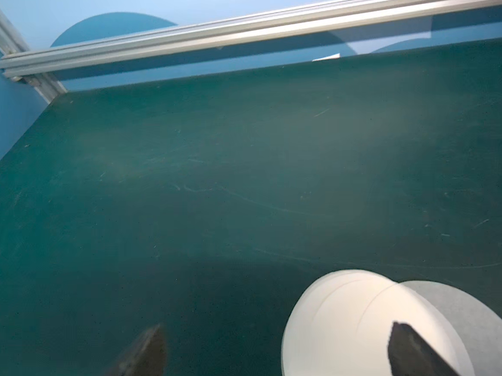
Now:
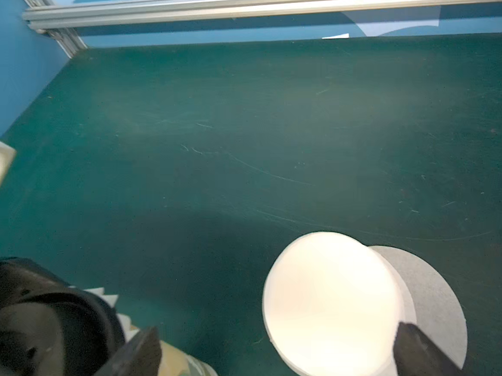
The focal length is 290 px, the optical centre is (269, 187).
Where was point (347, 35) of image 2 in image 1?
[338, 55]
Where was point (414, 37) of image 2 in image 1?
[408, 50]
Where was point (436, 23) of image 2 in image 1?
[428, 34]
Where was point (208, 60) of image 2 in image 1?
[195, 92]
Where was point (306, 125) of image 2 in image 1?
[307, 150]
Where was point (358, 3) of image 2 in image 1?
[347, 21]
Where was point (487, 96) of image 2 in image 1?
[497, 102]
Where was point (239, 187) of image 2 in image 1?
[240, 225]
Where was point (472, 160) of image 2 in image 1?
[497, 171]
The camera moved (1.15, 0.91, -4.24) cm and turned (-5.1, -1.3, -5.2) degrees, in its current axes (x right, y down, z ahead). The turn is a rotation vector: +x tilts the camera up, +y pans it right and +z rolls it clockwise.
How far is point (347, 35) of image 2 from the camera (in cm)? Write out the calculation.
Match in image 1: (338, 55)
Lens distortion: small, but non-square pixels can throw off triangulation
Depth by eye ≈ 52.9 cm
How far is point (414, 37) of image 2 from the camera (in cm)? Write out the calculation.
Match in image 1: (408, 50)
Lens distortion: small, but non-square pixels can throw off triangulation
Depth by eye ≈ 50.3 cm
